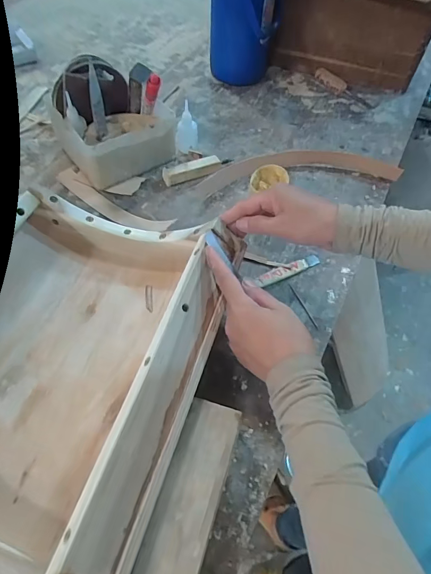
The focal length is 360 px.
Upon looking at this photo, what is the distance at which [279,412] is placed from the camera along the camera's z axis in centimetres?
29.1

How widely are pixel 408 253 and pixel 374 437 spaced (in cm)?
103.9

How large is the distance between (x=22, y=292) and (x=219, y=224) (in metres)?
0.25

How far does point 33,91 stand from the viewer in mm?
733

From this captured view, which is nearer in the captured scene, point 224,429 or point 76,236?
point 224,429

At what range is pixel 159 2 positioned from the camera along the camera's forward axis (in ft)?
3.26

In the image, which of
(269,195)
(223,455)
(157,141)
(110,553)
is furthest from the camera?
(157,141)

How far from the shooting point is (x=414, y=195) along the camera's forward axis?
1350mm

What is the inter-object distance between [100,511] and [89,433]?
0.11 meters

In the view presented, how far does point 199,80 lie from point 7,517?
812mm

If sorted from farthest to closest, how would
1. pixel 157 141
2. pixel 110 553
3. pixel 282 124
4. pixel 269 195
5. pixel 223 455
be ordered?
1. pixel 282 124
2. pixel 157 141
3. pixel 269 195
4. pixel 223 455
5. pixel 110 553

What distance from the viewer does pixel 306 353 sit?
304mm

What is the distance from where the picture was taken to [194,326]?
0.35 m

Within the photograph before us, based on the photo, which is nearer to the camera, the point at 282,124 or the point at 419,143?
the point at 282,124

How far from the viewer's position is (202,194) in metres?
0.59

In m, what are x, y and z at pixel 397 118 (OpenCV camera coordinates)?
(0.360, -0.332, 0.720)

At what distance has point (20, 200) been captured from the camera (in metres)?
0.44

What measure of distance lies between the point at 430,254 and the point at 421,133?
43.24 inches

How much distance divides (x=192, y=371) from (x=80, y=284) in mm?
219

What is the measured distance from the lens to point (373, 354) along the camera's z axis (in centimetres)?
106.0

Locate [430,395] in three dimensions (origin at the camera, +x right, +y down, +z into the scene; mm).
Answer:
(737, 373, 1252)

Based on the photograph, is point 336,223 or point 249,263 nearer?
point 336,223

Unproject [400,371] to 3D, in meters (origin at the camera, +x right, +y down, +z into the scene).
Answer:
(0.664, 0.301, 1.305)
